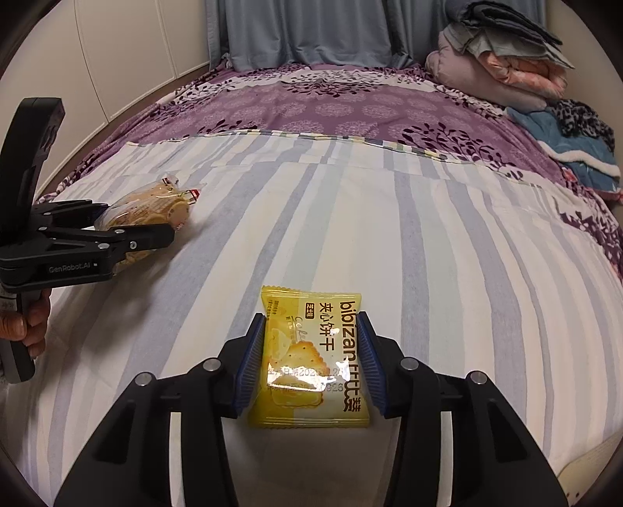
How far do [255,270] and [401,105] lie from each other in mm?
647

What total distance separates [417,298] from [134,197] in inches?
8.74

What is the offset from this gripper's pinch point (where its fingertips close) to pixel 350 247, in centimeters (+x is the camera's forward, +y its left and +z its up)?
(3.8, -2.7, 4.3)

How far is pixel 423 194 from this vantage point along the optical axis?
8.49 inches

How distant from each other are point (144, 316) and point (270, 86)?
84.2cm

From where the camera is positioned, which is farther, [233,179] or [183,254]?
[233,179]

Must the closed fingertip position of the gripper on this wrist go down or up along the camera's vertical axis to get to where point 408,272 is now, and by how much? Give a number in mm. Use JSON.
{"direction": "up", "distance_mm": 27}

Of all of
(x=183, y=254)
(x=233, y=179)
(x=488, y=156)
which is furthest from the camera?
(x=488, y=156)

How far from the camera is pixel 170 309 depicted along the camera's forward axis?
0.14 m

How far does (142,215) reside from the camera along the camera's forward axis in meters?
0.14

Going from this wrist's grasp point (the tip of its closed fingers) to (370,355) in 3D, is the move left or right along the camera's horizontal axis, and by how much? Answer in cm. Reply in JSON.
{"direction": "right", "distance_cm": 2.2}

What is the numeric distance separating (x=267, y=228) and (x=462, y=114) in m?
0.74

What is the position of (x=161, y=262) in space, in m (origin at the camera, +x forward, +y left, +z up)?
(0.165, 0.119, -0.004)

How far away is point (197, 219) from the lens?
0.20 m

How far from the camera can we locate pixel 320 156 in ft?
1.16

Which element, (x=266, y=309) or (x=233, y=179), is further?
(x=233, y=179)

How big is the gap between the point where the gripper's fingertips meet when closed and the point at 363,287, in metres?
0.04

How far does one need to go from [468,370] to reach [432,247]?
0.10 metres

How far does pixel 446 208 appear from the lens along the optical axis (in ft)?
0.65

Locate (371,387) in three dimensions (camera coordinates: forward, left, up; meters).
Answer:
(0.076, -0.022, -0.047)

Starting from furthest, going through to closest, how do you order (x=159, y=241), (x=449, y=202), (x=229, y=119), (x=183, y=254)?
(x=229, y=119), (x=449, y=202), (x=183, y=254), (x=159, y=241)

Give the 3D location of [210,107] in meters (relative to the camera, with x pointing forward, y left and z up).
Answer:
(0.619, 0.327, 0.485)

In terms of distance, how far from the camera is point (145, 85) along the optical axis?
623mm

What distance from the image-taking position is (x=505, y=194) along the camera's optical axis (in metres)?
0.30

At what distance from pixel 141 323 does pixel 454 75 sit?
3.913 ft

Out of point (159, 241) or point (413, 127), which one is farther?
point (413, 127)

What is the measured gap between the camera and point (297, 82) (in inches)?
27.39
